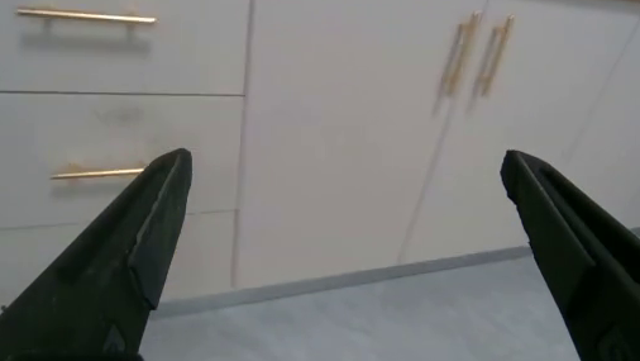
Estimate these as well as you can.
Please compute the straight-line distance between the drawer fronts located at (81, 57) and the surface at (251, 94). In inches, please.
About 9.0in.
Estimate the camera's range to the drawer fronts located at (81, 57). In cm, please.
About 51.2cm.
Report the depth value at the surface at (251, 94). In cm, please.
About 63.0cm.
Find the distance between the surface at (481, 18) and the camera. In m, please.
About 0.681m.
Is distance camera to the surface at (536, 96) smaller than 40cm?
No.
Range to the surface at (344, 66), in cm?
About 65.7cm.
